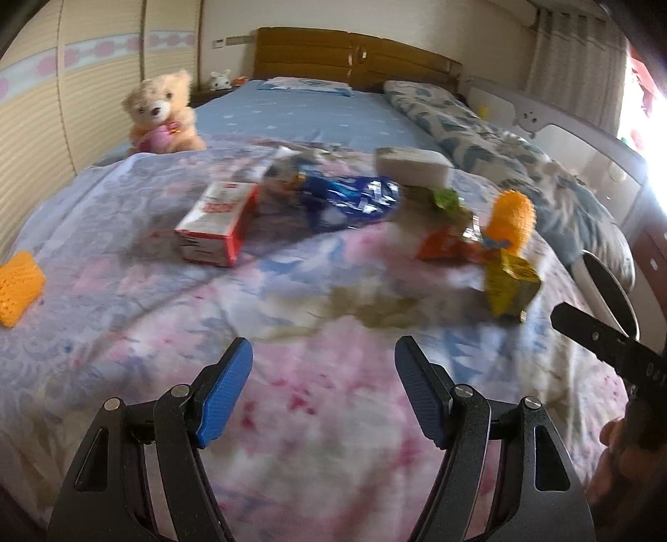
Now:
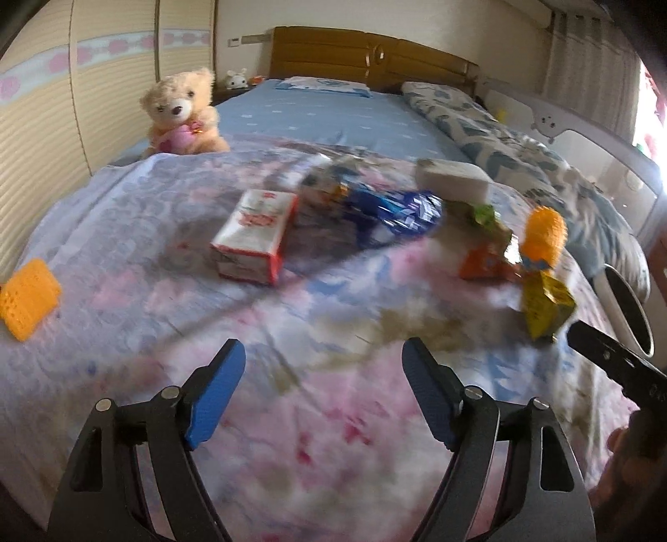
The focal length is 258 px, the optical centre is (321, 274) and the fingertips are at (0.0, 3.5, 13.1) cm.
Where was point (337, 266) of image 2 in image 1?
[291, 247]
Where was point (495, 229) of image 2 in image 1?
[457, 213]
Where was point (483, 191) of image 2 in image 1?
[442, 175]
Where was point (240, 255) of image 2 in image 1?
[199, 238]
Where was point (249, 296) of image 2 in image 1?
[208, 276]
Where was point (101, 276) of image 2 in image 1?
[81, 265]
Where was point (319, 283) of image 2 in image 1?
[272, 262]
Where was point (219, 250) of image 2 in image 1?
[181, 234]
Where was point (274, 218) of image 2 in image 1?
[234, 205]
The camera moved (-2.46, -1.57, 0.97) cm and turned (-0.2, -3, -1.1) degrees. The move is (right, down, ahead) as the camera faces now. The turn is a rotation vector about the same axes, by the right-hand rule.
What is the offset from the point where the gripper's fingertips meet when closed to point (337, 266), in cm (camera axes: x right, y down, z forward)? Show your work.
Same point in image 1: (291, 247)
Lens distortion: small
Without the rotation = (291, 247) rotated by (0.2, 3, 1.1) degrees = (305, 246)
Disparity in x = 305 − 337 = -32 px
Pixels from centre = 305 − 321 = -16 px
Depth = (focal length × move right − pixels from centre × move ahead) / disparity = (258 × (-2.46) − (-16) × 0.97) / (-32) = (-634.68 − (-15.52)) / (-32) = -619.16 / (-32) = 19.3 cm
Right of the camera = (x − centre x) × depth / focal length = (337 − 321) × 19.3 / 258 = 1.2 cm
Down from the camera = (y − centre y) × depth / focal length = (266 − 274) × 19.3 / 258 = -0.6 cm
Offset = (right, down, depth) − fingertips = (1.2, -0.6, 19.3) − (0.0, 3.5, 13.1) = (1.2, -4.1, 6.2) cm
Is that point where the fingertips would close? no
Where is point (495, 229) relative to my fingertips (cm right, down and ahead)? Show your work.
Same point in image 1: (457, 213)
Lens distortion: too large to triangulate
Depth ≈ 23.0 cm
Right of the camera ≈ 18.8 cm
Down from the camera ≈ -4.8 cm
Offset = (right, down, depth) − fingertips = (18.8, -4.8, 23.0) − (0.0, 3.5, 13.1) = (18.8, -8.3, 9.9) cm
Is that point where the fingertips would close? no
